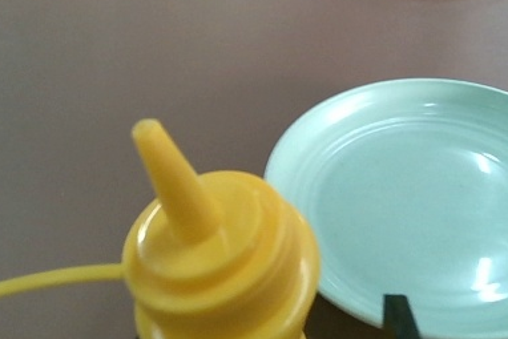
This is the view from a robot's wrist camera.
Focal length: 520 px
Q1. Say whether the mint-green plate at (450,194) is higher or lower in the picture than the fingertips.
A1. higher

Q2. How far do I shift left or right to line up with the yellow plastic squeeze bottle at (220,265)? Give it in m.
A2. 0.011 left

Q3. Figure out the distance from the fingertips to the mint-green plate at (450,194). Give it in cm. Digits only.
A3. 17.3

